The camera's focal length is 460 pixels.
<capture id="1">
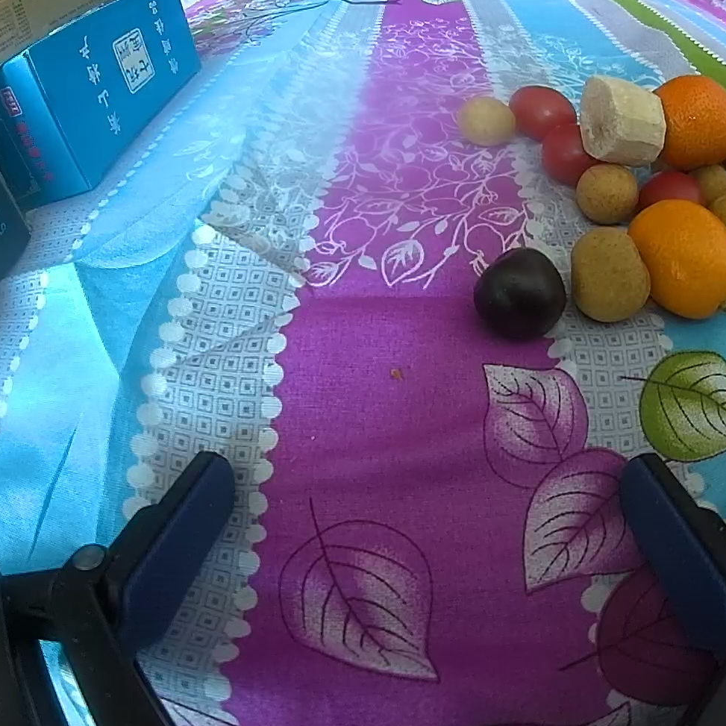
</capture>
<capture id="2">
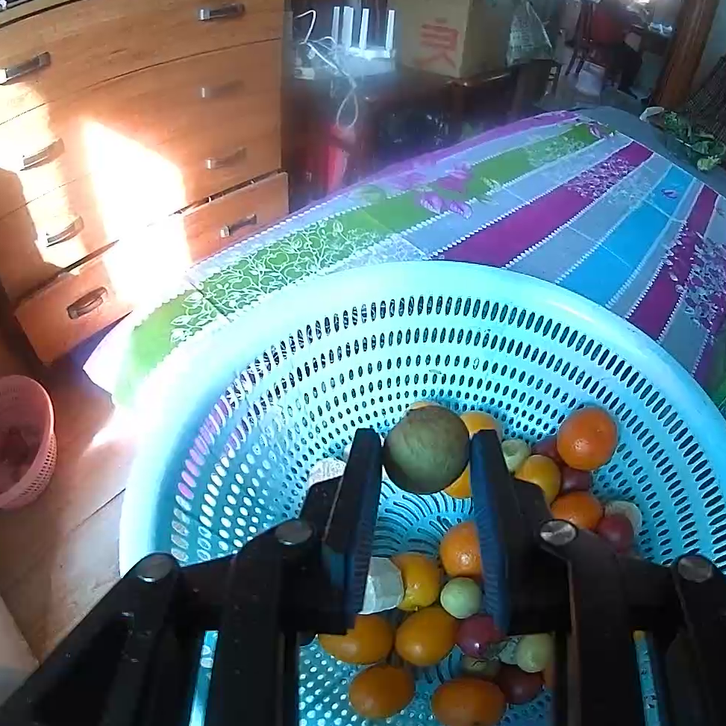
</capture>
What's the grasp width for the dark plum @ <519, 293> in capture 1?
Approx. 1 inch.
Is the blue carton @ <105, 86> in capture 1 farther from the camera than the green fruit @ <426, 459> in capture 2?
Yes.
